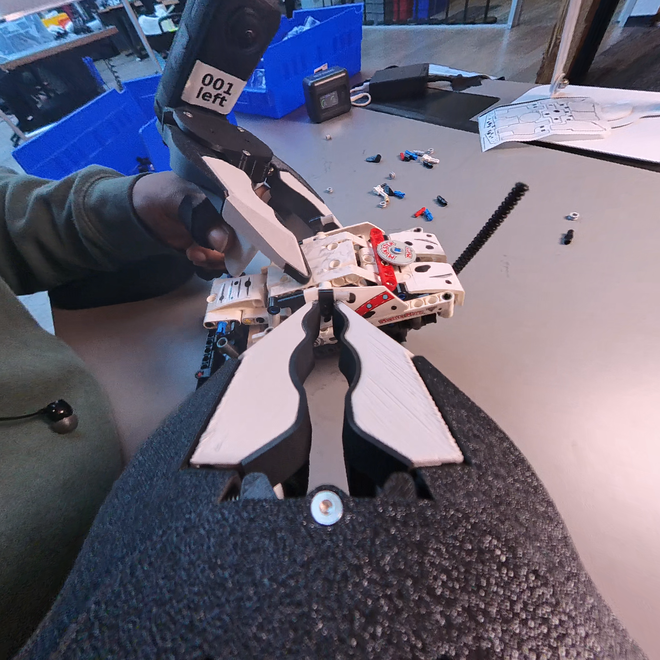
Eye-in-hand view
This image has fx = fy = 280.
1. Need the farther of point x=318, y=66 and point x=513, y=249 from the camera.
The more distant is point x=318, y=66.
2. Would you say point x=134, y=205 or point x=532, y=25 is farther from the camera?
That would be point x=532, y=25.
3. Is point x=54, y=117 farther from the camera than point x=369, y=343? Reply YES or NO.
YES
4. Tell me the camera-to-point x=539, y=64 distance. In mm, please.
It's roughly 2159 mm from the lens.
